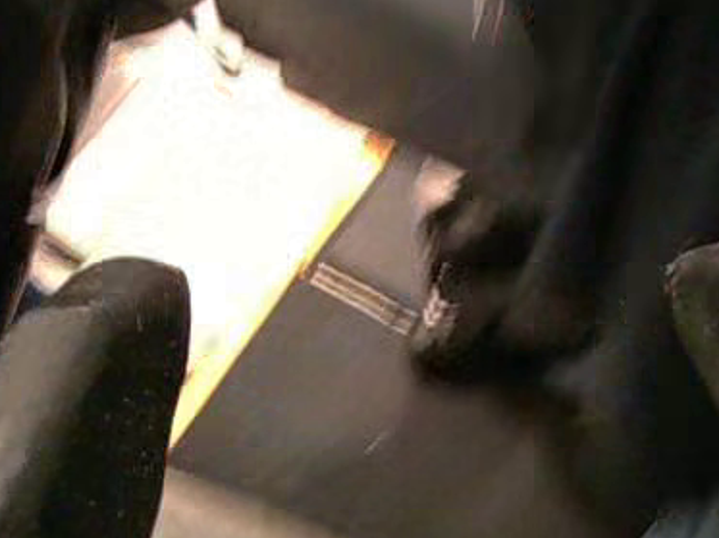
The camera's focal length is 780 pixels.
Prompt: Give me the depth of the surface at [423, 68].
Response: I'd estimate 301 millimeters.

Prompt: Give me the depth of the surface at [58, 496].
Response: I'd estimate 63 millimeters.

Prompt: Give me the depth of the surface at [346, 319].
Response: I'd estimate 848 millimeters.

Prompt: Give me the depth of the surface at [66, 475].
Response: I'd estimate 64 millimeters.

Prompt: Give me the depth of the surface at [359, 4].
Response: I'd estimate 277 millimeters.

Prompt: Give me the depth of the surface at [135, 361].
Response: I'd estimate 79 millimeters.

